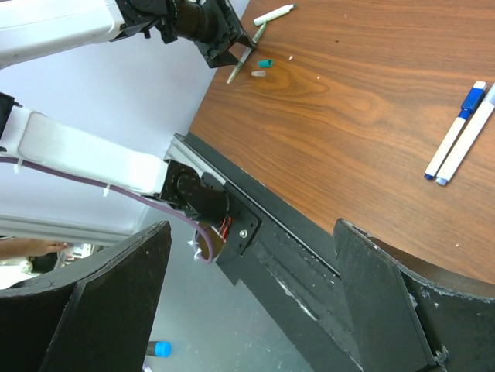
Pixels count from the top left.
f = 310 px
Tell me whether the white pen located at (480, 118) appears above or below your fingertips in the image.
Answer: In the image, the white pen located at (480, 118) is above the fingertips.
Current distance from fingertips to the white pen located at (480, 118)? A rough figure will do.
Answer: 12 in away.
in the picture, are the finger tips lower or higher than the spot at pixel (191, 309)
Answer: In the picture, the finger tips appear higher than the spot at pixel (191, 309).
